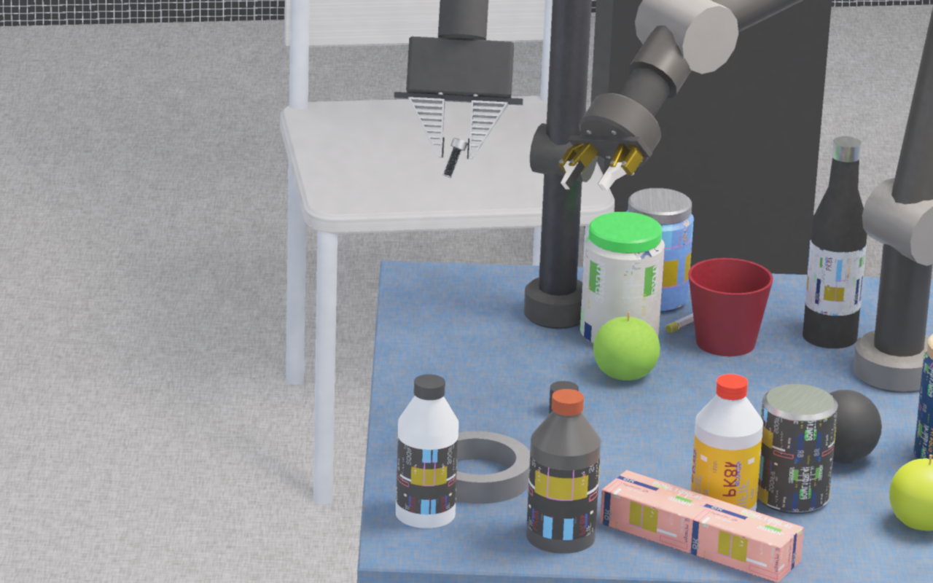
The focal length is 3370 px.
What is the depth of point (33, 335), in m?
5.332
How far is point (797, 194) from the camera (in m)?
5.123
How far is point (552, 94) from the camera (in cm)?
357.8
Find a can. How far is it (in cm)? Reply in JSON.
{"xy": [797, 448], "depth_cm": 328.6}
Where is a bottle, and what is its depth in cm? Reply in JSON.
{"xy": [728, 446], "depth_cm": 325.6}
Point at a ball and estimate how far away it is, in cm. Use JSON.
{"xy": [855, 426], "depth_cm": 337.7}
